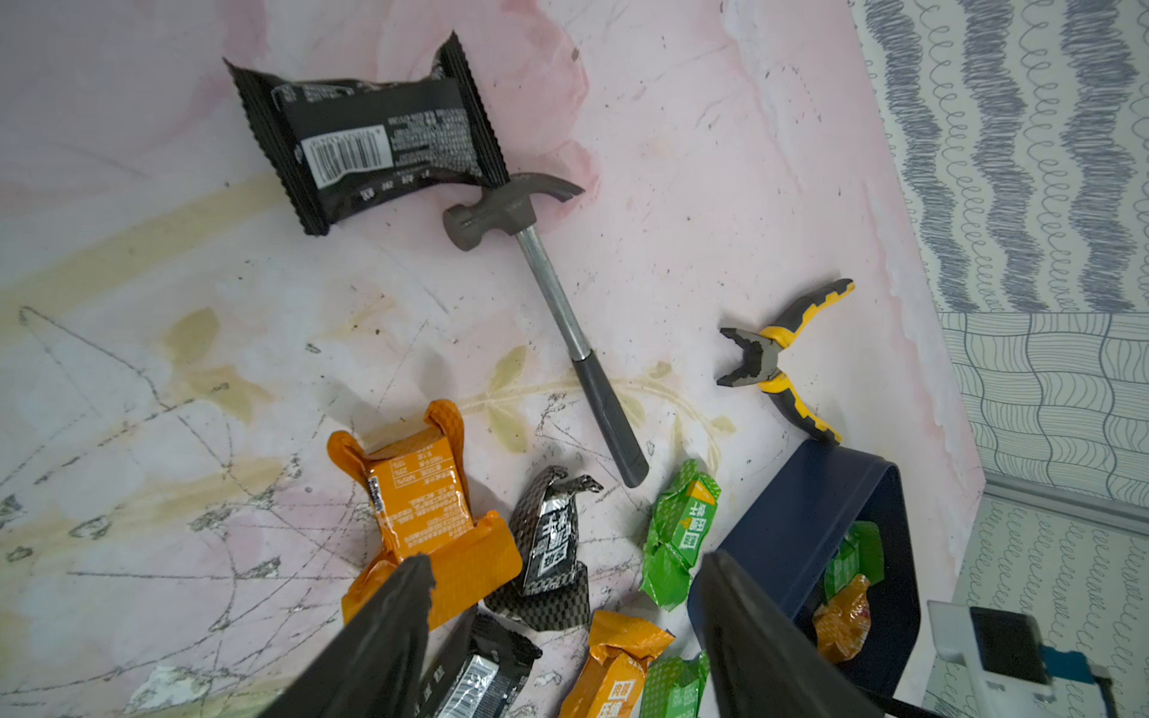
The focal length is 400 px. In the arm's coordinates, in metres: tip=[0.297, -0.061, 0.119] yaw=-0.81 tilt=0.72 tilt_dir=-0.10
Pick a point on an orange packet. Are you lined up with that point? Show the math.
Orange packet: pixel (429, 502)
Going straight down, the gripper lands at: (453, 476)
Offset right in the image ~ -0.009 m
Offset up in the image ~ -0.008 m
Image right, in the arm's axes = (cos(yaw), sin(yaw)) = (cos(-0.81), sin(-0.81)) = (0.689, -0.724)
Image up, in the arm's axes = (-sin(yaw), cos(yaw)) = (0.724, 0.689)
Move = offset right * image right + offset up * image up = -0.009 * (0.689, -0.724) + (-0.008) * (0.724, 0.689) = (-0.012, 0.001) m
New position = tip + move = (0.297, -0.061) + (-0.012, 0.001) = (0.285, -0.060) m
Distance to move = sqrt((-0.012)**2 + 0.001**2) = 0.012 m
Lined up (within 0.02 m)? 0.012 < 0.02, so yes
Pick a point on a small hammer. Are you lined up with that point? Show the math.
Small hammer: pixel (560, 310)
Going straight down, the gripper lands at: (453, 476)
Offset right in the image ~ 0.054 m
Offset up in the image ~ 0.066 m
Image right, in the arm's axes = (cos(yaw), sin(yaw)) = (cos(-0.81), sin(-0.81)) = (0.689, -0.724)
Image up, in the arm's axes = (-sin(yaw), cos(yaw)) = (0.724, 0.689)
Move = offset right * image right + offset up * image up = 0.054 * (0.689, -0.724) + 0.066 * (0.724, 0.689) = (0.085, 0.006) m
New position = tip + move = (0.297, -0.061) + (0.085, 0.006) = (0.382, -0.055) m
Distance to move = sqrt(0.085**2 + 0.006**2) = 0.085 m
Lined up (within 0.02 m)? 0.085 >= 0.02, so no
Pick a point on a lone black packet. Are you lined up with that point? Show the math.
Lone black packet: pixel (374, 143)
Going straight down, the gripper lands at: (453, 476)
Offset right in the image ~ -0.029 m
Offset up in the image ~ 0.115 m
Image right, in the arm's axes = (cos(yaw), sin(yaw)) = (cos(-0.81), sin(-0.81)) = (0.689, -0.724)
Image up, in the arm's axes = (-sin(yaw), cos(yaw)) = (0.724, 0.689)
Move = offset right * image right + offset up * image up = -0.029 * (0.689, -0.724) + 0.115 * (0.724, 0.689) = (0.063, 0.100) m
New position = tip + move = (0.297, -0.061) + (0.063, 0.100) = (0.360, 0.039) m
Distance to move = sqrt(0.063**2 + 0.100**2) = 0.118 m
Lined up (within 0.02 m)? 0.118 >= 0.02, so no
